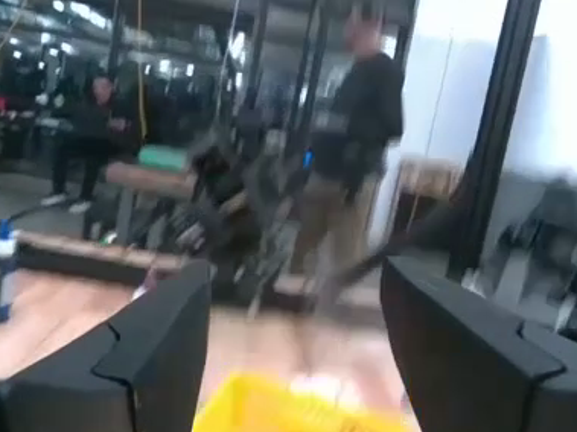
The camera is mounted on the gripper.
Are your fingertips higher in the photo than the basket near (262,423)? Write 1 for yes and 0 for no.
1
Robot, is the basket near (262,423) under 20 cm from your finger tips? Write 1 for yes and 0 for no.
0
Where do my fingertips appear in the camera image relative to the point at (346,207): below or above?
below
